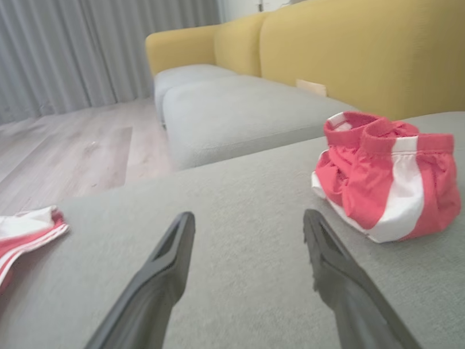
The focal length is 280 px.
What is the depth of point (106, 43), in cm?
325.3
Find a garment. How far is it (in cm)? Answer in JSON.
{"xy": [383, 177], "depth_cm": 26.2}
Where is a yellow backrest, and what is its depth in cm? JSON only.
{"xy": [388, 39], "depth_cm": 74.3}
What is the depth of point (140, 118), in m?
2.612
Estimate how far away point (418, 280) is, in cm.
23.7
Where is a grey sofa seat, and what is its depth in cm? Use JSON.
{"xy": [236, 115], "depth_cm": 82.1}
